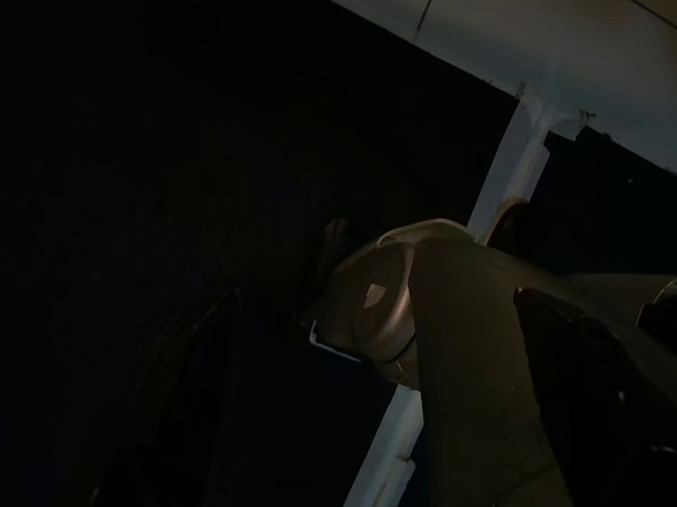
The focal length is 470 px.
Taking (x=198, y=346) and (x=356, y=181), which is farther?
(x=356, y=181)

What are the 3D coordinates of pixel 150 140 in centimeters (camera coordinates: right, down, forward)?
(-21.8, -13.2, 55.0)

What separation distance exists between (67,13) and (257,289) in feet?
1.219

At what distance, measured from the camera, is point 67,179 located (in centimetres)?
53.8

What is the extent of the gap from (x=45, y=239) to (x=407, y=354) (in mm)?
469

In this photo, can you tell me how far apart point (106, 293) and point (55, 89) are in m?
0.234

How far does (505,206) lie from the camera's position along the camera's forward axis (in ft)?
2.080

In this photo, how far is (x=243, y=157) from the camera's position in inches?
22.48

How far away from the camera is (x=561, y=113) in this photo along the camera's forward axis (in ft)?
2.071

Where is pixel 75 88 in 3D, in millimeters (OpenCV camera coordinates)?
(-293, -184, 528)

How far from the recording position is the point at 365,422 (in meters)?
0.639

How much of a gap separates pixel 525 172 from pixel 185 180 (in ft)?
1.457

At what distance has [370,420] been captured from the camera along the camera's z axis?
2.099ft

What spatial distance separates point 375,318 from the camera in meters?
0.265

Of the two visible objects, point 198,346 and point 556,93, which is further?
point 556,93

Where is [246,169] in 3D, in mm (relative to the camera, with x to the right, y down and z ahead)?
(-111, -102, 573)

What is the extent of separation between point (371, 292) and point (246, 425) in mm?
404

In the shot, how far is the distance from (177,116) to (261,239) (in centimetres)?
17.3

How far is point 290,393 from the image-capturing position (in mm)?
611

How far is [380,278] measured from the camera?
0.915ft
